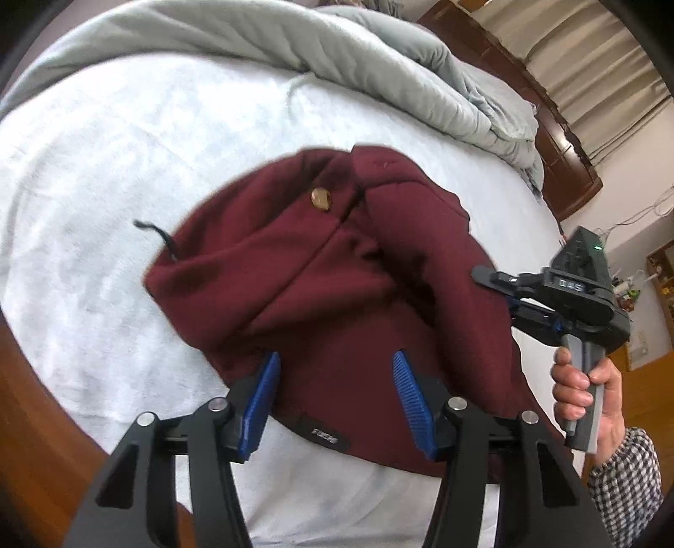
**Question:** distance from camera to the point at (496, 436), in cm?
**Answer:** Approx. 6.1 centimetres

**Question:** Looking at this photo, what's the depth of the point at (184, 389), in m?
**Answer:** Approx. 0.120 metres

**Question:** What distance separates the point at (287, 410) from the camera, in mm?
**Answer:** Approx. 152 millimetres

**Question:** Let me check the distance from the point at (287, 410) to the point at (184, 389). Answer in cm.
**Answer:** Approx. 6.7 centimetres

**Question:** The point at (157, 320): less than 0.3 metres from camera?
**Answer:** Yes

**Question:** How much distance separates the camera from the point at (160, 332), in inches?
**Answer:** Approx. 4.9 inches

